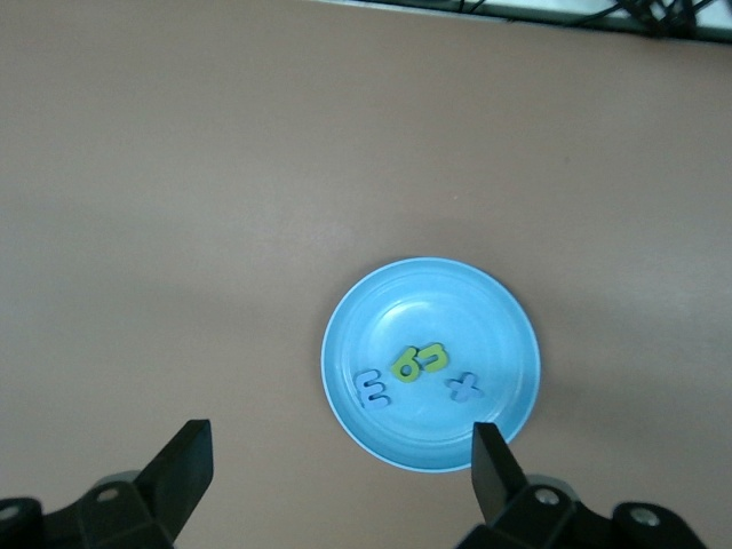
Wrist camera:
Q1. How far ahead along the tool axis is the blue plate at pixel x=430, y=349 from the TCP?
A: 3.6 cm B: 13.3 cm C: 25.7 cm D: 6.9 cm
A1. C

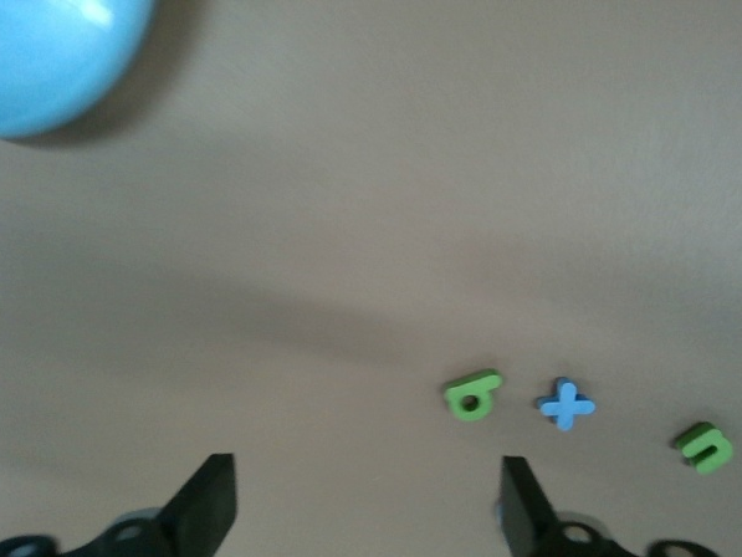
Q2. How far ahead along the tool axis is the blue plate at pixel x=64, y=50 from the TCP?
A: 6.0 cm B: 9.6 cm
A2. B

